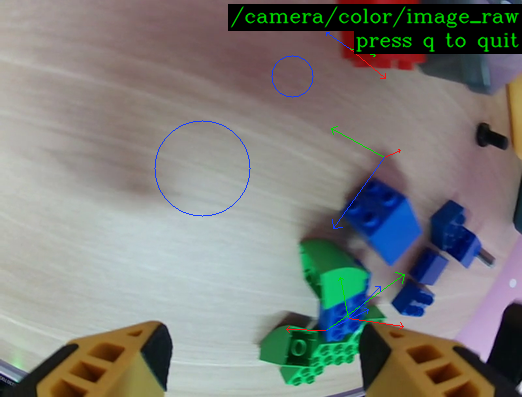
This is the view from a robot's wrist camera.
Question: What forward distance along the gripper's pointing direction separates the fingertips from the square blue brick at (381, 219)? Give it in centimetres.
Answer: 6.2 centimeters

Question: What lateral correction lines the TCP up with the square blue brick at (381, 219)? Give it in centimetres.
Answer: right by 6.2 centimeters

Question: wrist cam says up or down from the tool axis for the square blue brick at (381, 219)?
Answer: up

